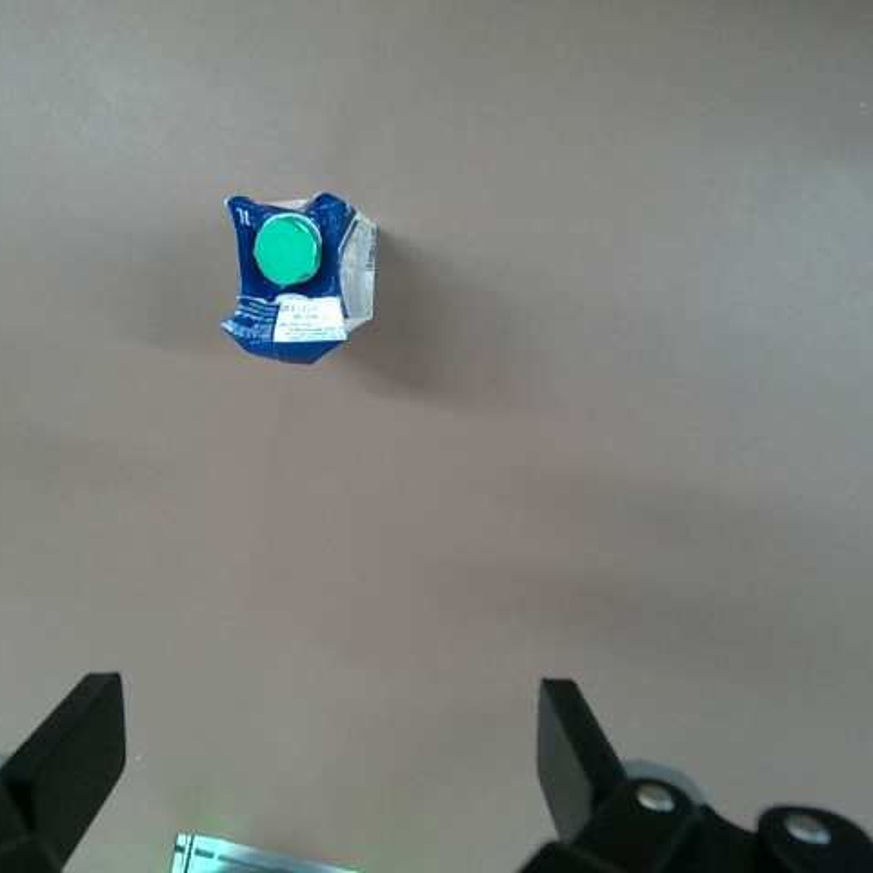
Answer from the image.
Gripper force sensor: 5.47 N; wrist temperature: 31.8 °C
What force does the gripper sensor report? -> The gripper force sensor reports 5.47 N.
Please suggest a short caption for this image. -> Capped carton viewed from above
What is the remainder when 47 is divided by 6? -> Five
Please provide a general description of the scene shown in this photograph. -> The photograph looks down on a plain greyish-beige surface on which a blue and white carton with a green cap is standing. Black gripper fingers are visible at the lower left and lower right. Part of a shiny, pale object also appears at the bottom edge.
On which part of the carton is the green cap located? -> The green cap is on the top of the carton.
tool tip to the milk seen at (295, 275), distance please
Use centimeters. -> About 22.2 centimetres.
